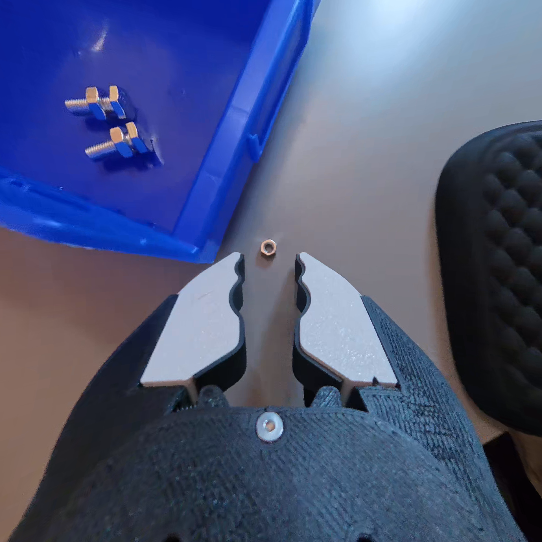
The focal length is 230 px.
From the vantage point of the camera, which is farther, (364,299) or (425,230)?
(425,230)

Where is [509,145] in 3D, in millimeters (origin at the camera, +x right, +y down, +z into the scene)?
(138, -72, 132)

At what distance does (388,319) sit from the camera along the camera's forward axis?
0.273 feet

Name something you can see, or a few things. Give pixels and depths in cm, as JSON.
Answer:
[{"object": "grey table", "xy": [365, 146], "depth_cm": 15.4}, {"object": "blue bin", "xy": [234, 146], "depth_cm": 10.3}]

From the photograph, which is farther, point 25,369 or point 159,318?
point 25,369

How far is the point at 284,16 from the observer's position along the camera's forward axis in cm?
10.5

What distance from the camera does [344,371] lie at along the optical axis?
65 mm

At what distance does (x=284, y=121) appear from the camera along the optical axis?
0.156m

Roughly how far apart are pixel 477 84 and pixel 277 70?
0.146 m

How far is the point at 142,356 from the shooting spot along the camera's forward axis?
0.069 meters

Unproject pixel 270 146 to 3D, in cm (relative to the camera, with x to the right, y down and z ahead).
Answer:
(0.0, -8.5, 15.6)

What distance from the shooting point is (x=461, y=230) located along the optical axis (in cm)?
13.5

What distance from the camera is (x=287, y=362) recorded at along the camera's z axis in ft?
0.483

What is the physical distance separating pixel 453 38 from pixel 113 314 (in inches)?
11.72

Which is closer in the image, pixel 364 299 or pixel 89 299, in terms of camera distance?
pixel 364 299

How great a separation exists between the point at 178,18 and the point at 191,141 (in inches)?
3.55

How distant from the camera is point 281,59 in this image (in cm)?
11.1

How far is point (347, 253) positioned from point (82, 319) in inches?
7.18
